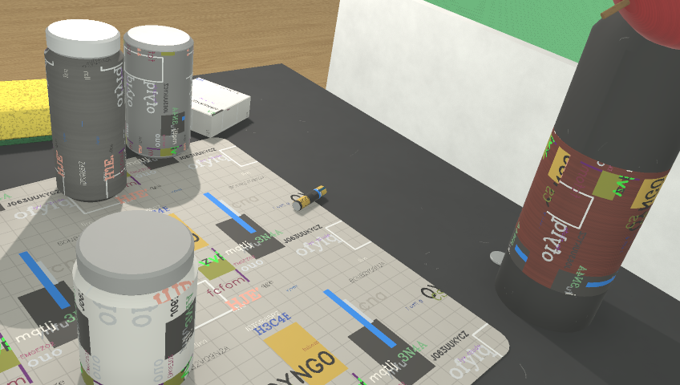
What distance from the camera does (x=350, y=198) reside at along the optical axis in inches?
24.60

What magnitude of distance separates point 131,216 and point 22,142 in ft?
1.048

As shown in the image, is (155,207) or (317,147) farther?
(317,147)

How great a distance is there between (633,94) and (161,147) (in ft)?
1.429

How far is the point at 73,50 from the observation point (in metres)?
0.466

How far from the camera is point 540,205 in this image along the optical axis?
1.541ft

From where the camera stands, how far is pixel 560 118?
0.451m

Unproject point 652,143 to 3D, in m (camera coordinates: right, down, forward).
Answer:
(0.212, -0.033, 0.409)

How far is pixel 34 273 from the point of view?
457 millimetres

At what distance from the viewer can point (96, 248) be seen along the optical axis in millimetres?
335

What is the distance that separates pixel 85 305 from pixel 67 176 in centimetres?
22.6

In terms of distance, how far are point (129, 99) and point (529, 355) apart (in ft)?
1.434

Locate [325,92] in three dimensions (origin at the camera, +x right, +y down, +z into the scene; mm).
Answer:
(-20, -142, 856)

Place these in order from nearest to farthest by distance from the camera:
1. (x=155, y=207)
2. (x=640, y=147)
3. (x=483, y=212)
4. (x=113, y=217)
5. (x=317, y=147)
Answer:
(x=113, y=217) < (x=640, y=147) < (x=155, y=207) < (x=483, y=212) < (x=317, y=147)

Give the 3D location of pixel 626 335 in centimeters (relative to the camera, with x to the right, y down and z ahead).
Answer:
(24.3, 12.1, 51.1)

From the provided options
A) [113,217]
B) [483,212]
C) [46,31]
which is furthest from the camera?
[483,212]

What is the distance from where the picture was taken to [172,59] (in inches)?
22.55

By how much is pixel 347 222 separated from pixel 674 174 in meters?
0.362

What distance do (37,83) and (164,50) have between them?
17.7 centimetres

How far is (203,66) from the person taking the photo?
2831 millimetres

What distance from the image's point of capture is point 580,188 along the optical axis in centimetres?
43.9

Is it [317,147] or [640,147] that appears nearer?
[640,147]

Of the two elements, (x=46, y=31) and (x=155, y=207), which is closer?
(x=46, y=31)
